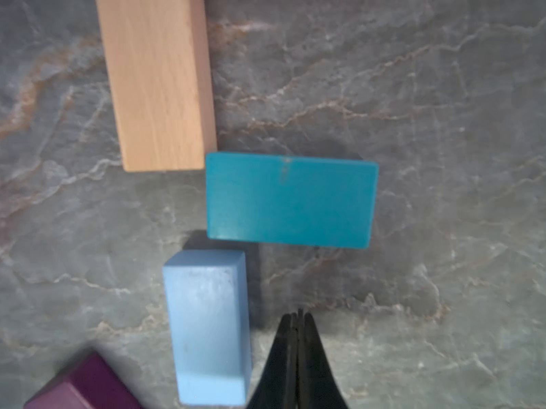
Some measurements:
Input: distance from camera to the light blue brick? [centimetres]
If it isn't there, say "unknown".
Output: 9.4 centimetres
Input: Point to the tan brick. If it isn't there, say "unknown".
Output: (157, 85)
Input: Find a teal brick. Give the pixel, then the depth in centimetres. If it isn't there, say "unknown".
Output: (291, 200), 8.2 centimetres
